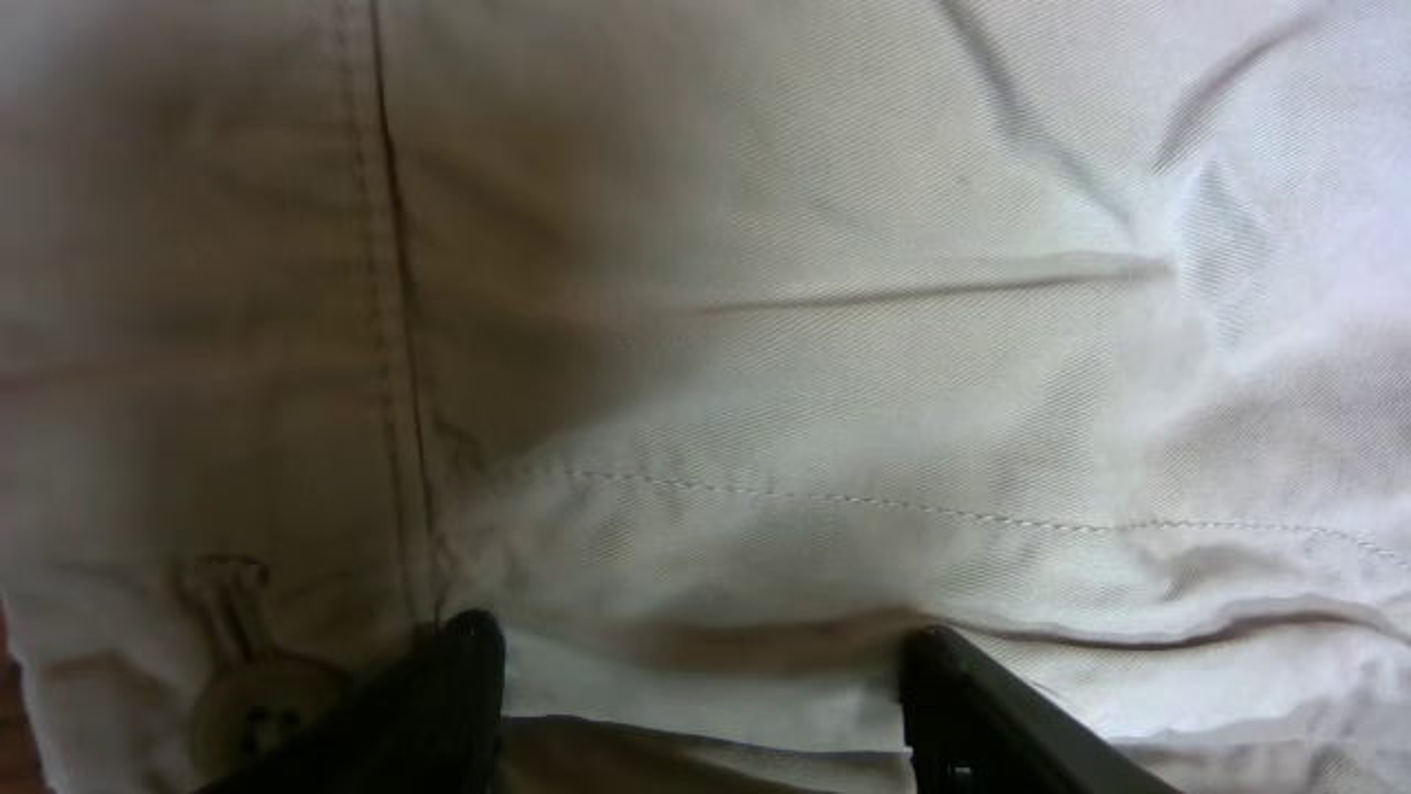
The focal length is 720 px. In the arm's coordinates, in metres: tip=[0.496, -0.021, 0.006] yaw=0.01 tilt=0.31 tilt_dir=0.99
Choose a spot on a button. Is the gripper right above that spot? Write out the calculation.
Button: pixel (243, 711)
Spot straight below the gripper: (699, 645)
Gap right in the picture ≈ -0.058 m
Gap up in the picture ≈ -0.006 m
Picture right, in the arm's axes = (cos(yaw), sin(yaw)) = (cos(0.01), sin(0.01)) = (1.000, 0.010)
Picture up, in the arm's axes = (-sin(yaw), cos(yaw)) = (-0.010, 1.000)
Move = gap right × picture right + gap up × picture up = -0.058 × (1.000, 0.010) + (-0.006) × (-0.010, 1.000) = (-0.058, -0.007) m
New position = tip + move = (0.496, -0.021) + (-0.058, -0.007) = (0.438, -0.028) m
Length of the move = √((-0.058)² + (-0.007)²) = 0.058 m
Lined up (within 0.02 m)? 0.058 ≥ 0.02, so no
